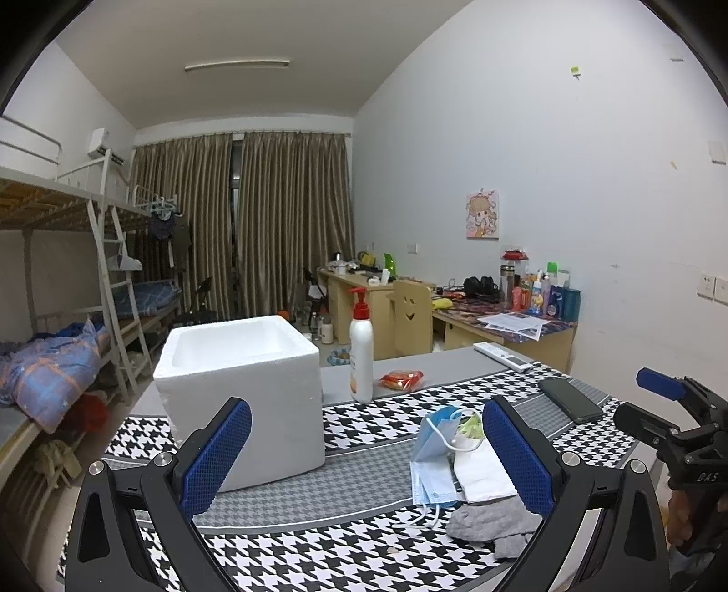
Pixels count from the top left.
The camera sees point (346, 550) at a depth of 0.6 ft.
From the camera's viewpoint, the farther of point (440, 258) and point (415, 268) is point (415, 268).
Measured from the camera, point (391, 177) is 8.7 ft away.
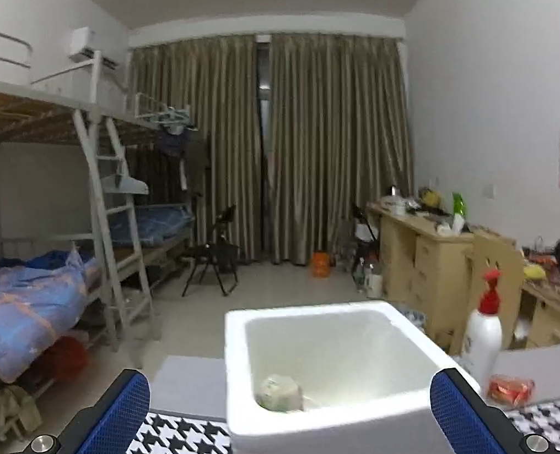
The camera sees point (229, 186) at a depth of 12.5 ft.
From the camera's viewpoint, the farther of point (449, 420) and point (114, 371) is point (114, 371).
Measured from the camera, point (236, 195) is 12.5 ft away.
